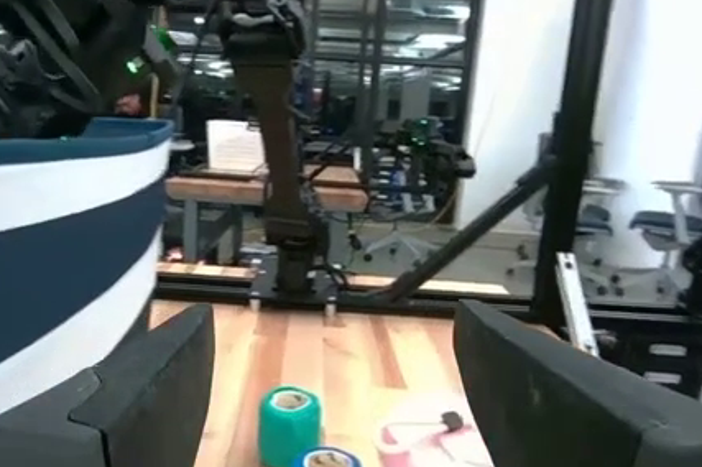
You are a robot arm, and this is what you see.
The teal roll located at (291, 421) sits 32.7 cm from the gripper's fingertips.
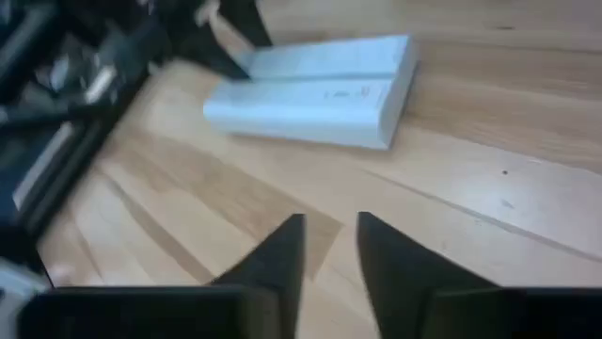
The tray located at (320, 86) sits 15.8 cm from the gripper's fingertips.
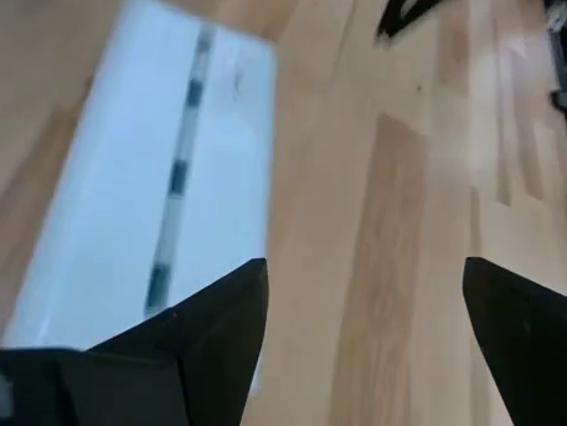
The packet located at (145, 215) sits 10.4 cm from the gripper's fingertips.
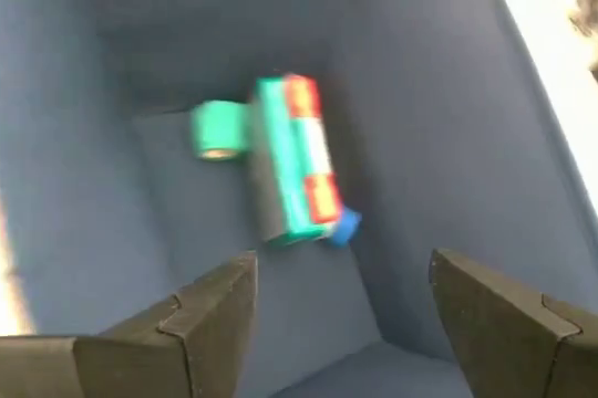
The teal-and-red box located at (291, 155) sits 20.8 cm from the gripper's fingertips.
